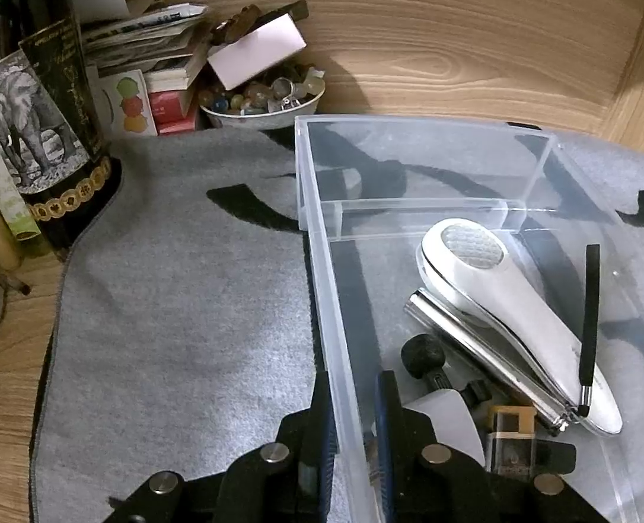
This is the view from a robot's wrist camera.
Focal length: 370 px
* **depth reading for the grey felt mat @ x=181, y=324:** 17.8 centimeters.
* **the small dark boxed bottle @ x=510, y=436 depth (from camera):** 13.1 centimeters.
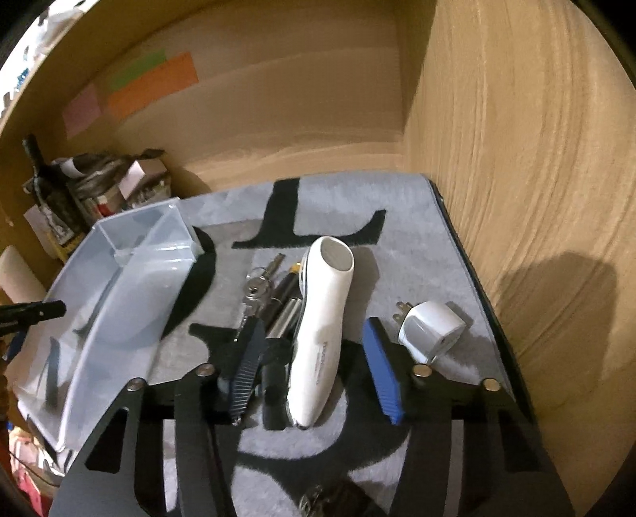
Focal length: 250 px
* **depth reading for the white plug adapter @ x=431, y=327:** 11.9 centimeters.
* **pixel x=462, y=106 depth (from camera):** 13.9 centimeters.
